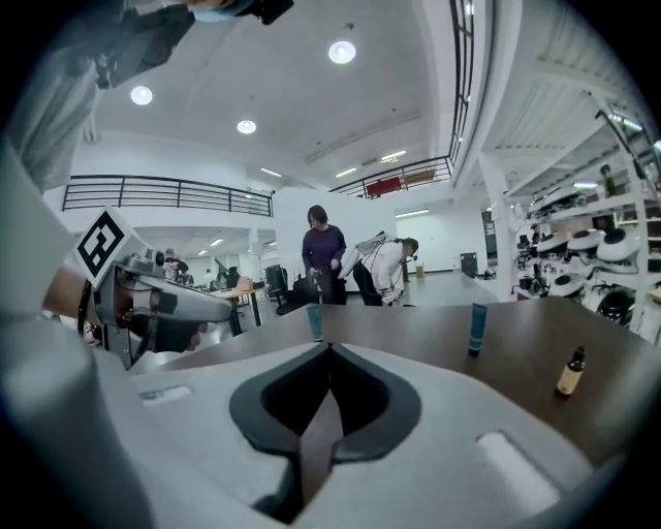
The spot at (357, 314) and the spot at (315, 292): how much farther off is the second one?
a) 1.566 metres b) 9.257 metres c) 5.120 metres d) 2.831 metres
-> a) 1.566 metres
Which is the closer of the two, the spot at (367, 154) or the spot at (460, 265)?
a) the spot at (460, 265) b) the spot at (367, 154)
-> a) the spot at (460, 265)
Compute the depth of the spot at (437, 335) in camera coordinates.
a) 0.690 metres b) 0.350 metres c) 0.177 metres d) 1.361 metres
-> b) 0.350 metres
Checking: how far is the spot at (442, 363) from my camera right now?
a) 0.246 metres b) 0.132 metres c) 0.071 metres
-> a) 0.246 metres
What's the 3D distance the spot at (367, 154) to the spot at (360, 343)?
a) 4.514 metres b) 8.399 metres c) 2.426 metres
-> b) 8.399 metres
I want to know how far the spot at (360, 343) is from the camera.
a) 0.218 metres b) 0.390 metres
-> b) 0.390 metres
